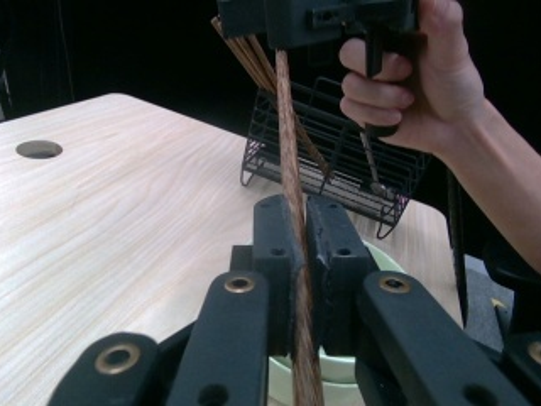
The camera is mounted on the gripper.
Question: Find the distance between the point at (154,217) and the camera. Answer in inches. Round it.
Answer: About 15 in.

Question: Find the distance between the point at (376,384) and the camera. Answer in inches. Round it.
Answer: About 3 in.

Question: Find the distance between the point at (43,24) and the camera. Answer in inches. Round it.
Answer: About 51 in.

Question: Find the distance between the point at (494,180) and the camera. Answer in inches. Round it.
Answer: About 12 in.

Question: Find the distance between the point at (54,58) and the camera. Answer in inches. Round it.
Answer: About 54 in.

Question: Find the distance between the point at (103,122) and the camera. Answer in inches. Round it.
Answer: About 21 in.

